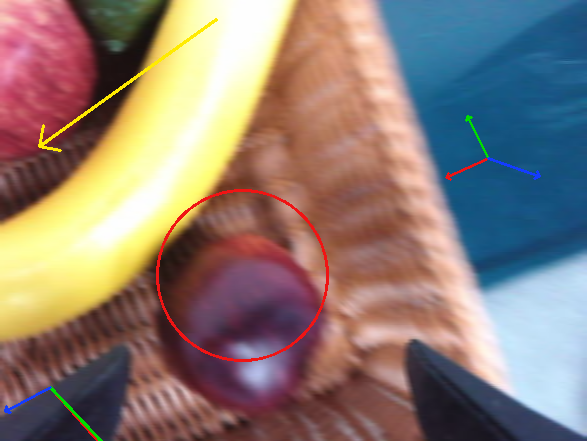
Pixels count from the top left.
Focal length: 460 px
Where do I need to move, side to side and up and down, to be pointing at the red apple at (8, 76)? Left: 8.0cm / up: 6.9cm.
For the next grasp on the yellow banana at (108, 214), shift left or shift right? Left.
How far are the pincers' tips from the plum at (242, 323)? 2.5cm.
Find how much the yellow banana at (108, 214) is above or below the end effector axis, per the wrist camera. Up: 2.5cm.
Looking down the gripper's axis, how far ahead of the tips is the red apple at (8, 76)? 4.4cm.
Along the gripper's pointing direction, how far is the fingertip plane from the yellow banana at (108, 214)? 4.7cm.
